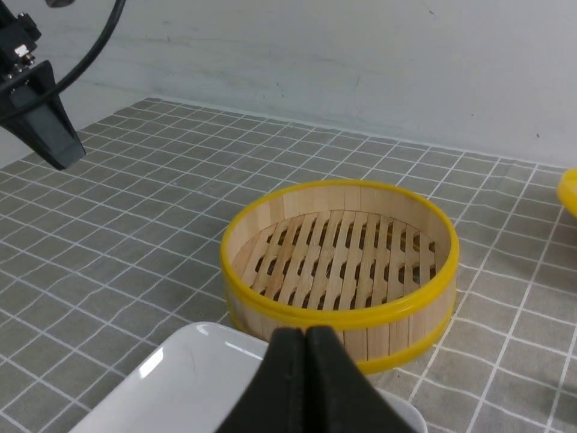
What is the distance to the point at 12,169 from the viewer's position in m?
0.82

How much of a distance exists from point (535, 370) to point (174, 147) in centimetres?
59.4

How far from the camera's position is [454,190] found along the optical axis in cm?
66.4

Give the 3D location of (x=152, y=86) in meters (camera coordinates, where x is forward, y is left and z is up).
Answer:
(1.027, 0.256, 0.246)

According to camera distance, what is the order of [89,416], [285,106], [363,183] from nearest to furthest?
[89,416]
[363,183]
[285,106]

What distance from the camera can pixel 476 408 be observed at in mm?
403

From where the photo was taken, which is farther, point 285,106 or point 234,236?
point 285,106

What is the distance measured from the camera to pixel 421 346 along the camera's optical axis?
44.3 cm

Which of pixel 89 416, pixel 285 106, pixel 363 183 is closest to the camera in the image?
pixel 89 416

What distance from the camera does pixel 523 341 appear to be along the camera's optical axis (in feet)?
1.49

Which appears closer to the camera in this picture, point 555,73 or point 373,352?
point 373,352

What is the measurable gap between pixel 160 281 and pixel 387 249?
0.765ft

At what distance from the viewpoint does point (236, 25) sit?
85.9 centimetres

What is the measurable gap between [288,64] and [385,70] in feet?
0.52

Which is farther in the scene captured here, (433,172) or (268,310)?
(433,172)

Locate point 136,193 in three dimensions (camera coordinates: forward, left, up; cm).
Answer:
(72.7, 20.5, 3.1)

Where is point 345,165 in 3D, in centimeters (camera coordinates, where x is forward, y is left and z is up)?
(74.3, -7.8, 6.9)

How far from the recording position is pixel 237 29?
86.2 centimetres

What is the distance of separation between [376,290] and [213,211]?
0.27 metres

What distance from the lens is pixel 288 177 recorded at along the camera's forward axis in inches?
28.83

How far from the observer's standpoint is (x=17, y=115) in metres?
0.38

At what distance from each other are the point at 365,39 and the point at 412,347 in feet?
1.57

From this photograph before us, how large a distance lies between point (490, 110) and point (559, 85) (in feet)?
0.28
